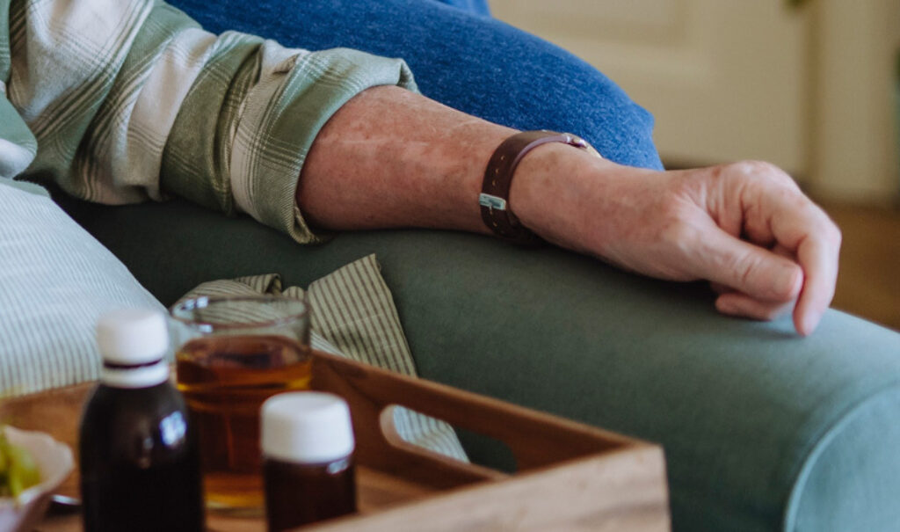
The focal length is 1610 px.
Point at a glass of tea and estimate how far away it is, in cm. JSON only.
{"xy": [236, 383], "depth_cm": 73.8}
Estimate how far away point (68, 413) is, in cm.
76.9
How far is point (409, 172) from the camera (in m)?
1.034
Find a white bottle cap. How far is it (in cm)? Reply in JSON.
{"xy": [306, 427], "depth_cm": 64.9}
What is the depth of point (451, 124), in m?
1.045
